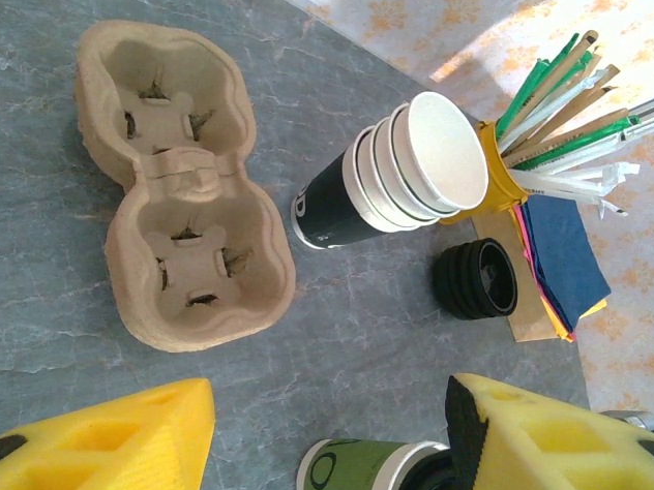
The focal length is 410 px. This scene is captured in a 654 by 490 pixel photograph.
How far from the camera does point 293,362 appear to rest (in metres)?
0.35

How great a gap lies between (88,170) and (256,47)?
8.83 inches

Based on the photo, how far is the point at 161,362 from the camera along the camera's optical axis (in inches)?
11.18

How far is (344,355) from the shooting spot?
381 millimetres

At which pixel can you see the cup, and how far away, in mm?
(359,470), 263 mm

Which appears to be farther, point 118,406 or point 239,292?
point 239,292

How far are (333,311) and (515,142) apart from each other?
30.2 cm

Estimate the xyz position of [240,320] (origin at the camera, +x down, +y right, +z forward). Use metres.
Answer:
(0.045, -0.052, 0.242)

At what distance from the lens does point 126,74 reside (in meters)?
0.27

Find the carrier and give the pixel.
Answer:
(178, 204)

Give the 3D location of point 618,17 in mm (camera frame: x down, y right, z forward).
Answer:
(-302, 386, 540)

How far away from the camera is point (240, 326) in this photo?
24.1cm

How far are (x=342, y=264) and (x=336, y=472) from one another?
0.19 m

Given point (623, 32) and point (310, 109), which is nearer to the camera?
point (310, 109)

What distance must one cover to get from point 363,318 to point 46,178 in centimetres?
29.1

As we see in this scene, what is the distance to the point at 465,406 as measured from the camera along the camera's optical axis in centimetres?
8.0

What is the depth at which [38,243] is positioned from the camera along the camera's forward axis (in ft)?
0.85

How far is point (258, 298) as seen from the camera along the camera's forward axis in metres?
0.27

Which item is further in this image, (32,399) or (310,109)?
(310,109)
